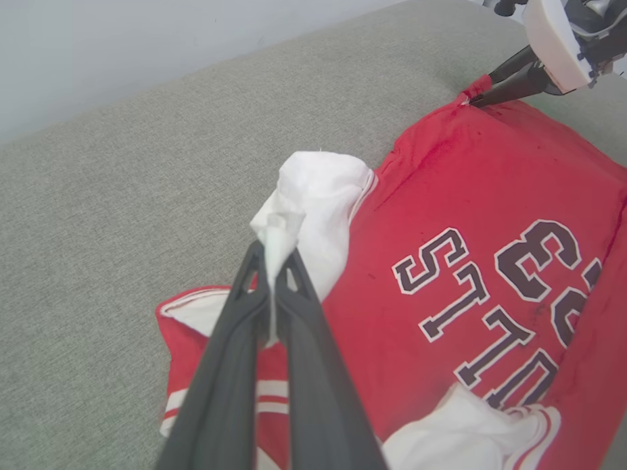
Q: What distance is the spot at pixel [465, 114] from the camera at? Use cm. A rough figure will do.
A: 33
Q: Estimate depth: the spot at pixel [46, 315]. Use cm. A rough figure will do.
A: 19
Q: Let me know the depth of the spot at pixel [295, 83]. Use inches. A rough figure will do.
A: 14
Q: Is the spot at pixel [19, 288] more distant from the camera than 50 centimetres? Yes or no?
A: no
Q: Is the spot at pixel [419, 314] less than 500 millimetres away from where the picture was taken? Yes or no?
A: yes
